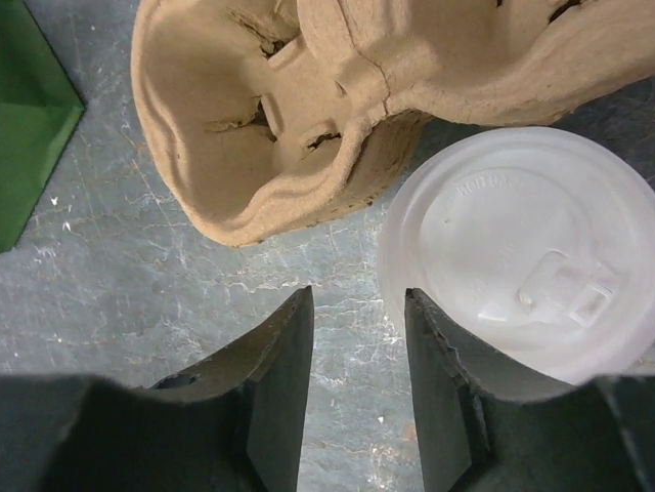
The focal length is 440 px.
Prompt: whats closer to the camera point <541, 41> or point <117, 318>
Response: point <541, 41>

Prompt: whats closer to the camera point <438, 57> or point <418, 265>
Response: point <438, 57>

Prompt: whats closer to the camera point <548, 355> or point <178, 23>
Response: point <548, 355>

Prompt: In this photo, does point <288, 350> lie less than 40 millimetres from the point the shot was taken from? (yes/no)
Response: no

